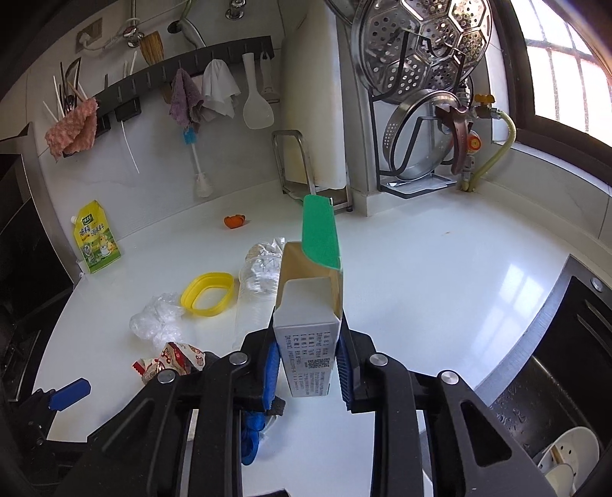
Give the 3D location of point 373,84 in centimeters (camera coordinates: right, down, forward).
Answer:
(10.1, -26.9, 27.4)

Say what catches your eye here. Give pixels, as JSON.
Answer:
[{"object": "yellow ring", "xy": [207, 294]}]

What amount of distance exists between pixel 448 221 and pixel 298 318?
0.388 m

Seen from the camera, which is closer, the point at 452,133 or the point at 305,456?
the point at 305,456

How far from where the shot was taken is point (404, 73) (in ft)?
0.850

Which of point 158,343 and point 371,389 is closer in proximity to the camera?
point 371,389

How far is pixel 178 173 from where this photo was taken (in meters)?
0.490

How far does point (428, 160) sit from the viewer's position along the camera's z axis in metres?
0.393

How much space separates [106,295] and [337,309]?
19.95 inches

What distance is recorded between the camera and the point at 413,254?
0.308 m

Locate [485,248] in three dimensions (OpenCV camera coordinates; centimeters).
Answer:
(27.4, -1.9, 28.7)

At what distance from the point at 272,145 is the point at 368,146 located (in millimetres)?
269

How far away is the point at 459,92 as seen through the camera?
0.310 meters

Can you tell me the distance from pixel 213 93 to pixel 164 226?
1.149 feet

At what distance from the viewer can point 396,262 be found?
0.301m

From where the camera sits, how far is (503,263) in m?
0.252

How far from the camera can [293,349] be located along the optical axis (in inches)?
3.80

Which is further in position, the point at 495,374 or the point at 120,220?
the point at 120,220
